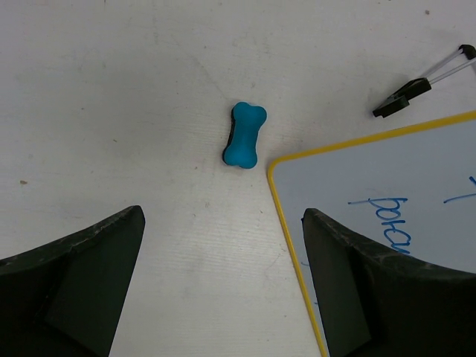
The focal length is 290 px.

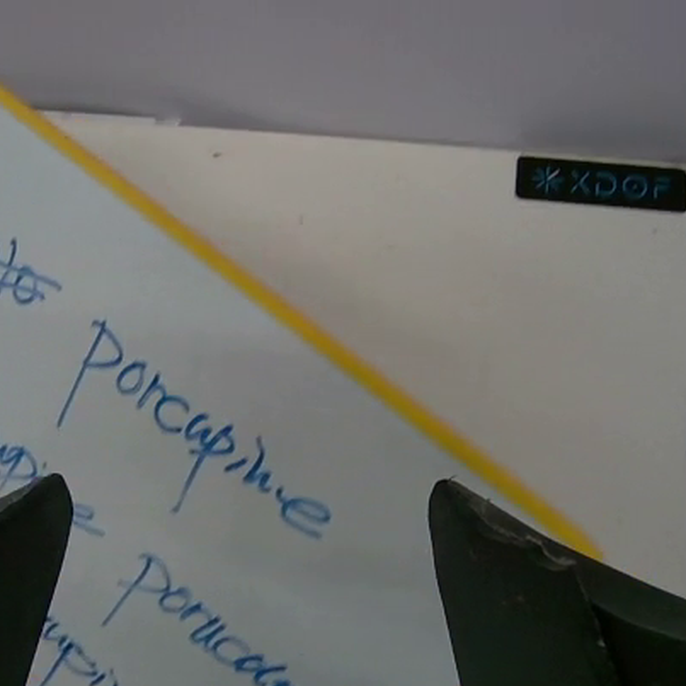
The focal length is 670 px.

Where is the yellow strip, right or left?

left

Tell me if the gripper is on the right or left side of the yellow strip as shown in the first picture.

left

